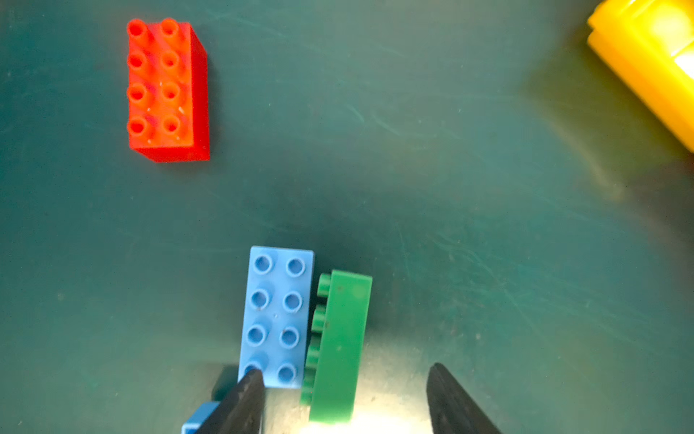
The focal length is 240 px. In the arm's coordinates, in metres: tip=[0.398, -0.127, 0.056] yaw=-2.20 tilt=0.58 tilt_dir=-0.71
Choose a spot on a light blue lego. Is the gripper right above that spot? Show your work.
Light blue lego: pixel (275, 315)
Where the gripper would land: (337, 363)
Gap right in the image: about -0.030 m
Gap up in the image: about 0.018 m
Image right, in the arm's axes = (cos(yaw), sin(yaw)) = (cos(-2.20), sin(-2.20)) = (-0.589, -0.808)
Image up, in the arm's axes = (-sin(yaw), cos(yaw)) = (0.808, -0.589)
Move = gap right * image right + gap up * image up = -0.030 * (-0.589, -0.808) + 0.018 * (0.808, -0.589) = (0.032, 0.014) m
Goal = tip + move = (0.398, -0.127) + (0.032, 0.014) = (0.430, -0.113) m
Length of the move = sqrt(0.032^2 + 0.014^2) = 0.035 m
Lined up (within 0.02 m)? 0.035 >= 0.02, so no
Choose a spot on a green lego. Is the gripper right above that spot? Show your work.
Green lego: pixel (339, 345)
Where the gripper would land: (337, 363)
Gap right in the image: about 0.001 m
Gap up in the image: about 0.007 m
Image right, in the arm's axes = (cos(yaw), sin(yaw)) = (cos(-2.20), sin(-2.20)) = (-0.589, -0.808)
Image up, in the arm's axes = (-sin(yaw), cos(yaw)) = (0.808, -0.589)
Move = gap right * image right + gap up * image up = 0.001 * (-0.589, -0.808) + 0.007 * (0.808, -0.589) = (0.005, -0.005) m
Goal = tip + move = (0.398, -0.127) + (0.005, -0.005) = (0.403, -0.132) m
Length of the move = sqrt(0.005^2 + (-0.005)^2) = 0.007 m
Lined up (within 0.02 m)? 0.007 < 0.02, so yes
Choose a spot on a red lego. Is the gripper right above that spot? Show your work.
Red lego: pixel (166, 90)
Where the gripper would land: (337, 363)
Gap right in the image: about -0.088 m
Gap up in the image: about 0.125 m
Image right, in the arm's axes = (cos(yaw), sin(yaw)) = (cos(-2.20), sin(-2.20)) = (-0.589, -0.808)
Image up, in the arm's axes = (-sin(yaw), cos(yaw)) = (0.808, -0.589)
Move = gap right * image right + gap up * image up = -0.088 * (-0.589, -0.808) + 0.125 * (0.808, -0.589) = (0.153, -0.003) m
Goal = tip + move = (0.398, -0.127) + (0.153, -0.003) = (0.551, -0.130) m
Length of the move = sqrt(0.153^2 + (-0.003)^2) = 0.153 m
Lined up (within 0.02 m)? 0.153 >= 0.02, so no
